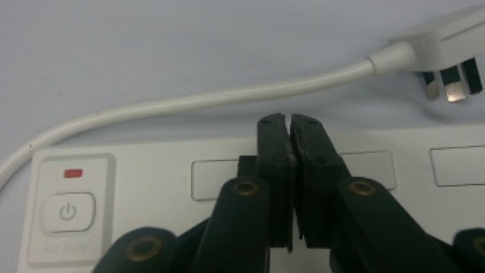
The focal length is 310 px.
(1) Length of the power button seen at (69, 208) (longest side), in mm?
Solution: Around 19 millimetres.
(2) How far away does the plug seen at (454, 37) sit from the point where this was shot, in mm?
Solution: Around 113 millimetres.
(3) The power button seen at (69, 208) — how wide is it in reality, in mm?
Solution: Around 13 millimetres.
(4) I want to know how far the white power strip seen at (471, 177) is from the camera. [mm]
Solution: Around 109 millimetres.
(5) Estimate how far the white power strip seen at (471, 177) lies from the power button seen at (69, 208) in the physical scene. [mm]
Solution: Around 144 millimetres.
